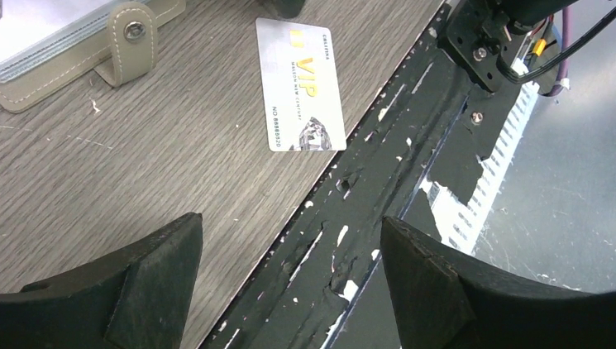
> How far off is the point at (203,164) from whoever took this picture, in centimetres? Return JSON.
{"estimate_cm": 19.1}
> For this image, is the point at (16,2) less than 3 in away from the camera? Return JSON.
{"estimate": false}
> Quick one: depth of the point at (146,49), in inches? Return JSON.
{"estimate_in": 6.4}
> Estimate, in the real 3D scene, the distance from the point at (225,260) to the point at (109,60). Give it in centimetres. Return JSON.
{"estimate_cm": 11.7}
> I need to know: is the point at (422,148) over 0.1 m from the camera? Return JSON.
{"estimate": true}
